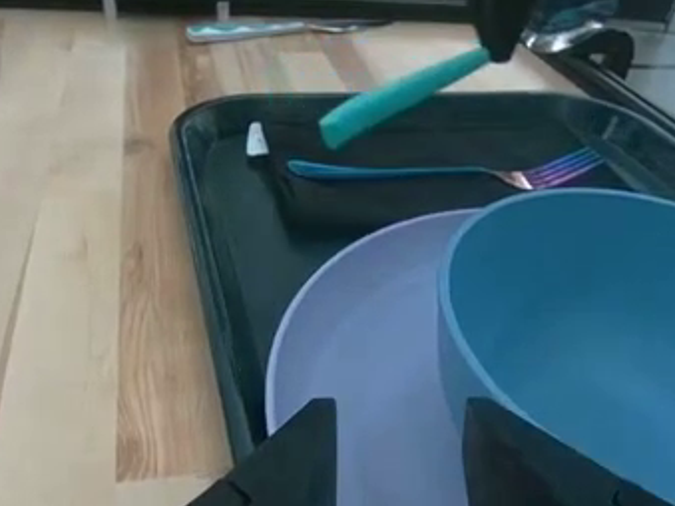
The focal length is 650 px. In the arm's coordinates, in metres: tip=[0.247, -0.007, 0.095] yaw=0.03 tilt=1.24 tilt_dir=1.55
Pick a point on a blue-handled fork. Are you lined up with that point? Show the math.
Blue-handled fork: pixel (419, 174)
Going straight down, the gripper lands: below the picture
Gap right in the picture ≈ 0.056 m
Gap up in the picture ≈ 0.308 m
Picture right, in the arm's axes = (cos(yaw), sin(yaw)) = (cos(0.03), sin(0.03)) = (1.000, 0.030)
Picture up, in the arm's axes = (-sin(yaw), cos(yaw)) = (-0.030, 1.000)
Move = gap right * picture right + gap up * picture up = 0.056 * (1.000, 0.030) + 0.308 * (-0.030, 1.000) = (0.047, 0.310) m
Target = tip + move = (0.247, -0.007) + (0.047, 0.310) = (0.294, 0.303) m
Length of the move = sqrt(0.047^2 + 0.310^2) = 0.314 m
Lined up (within 0.02 m)? 0.314 >= 0.02, so no
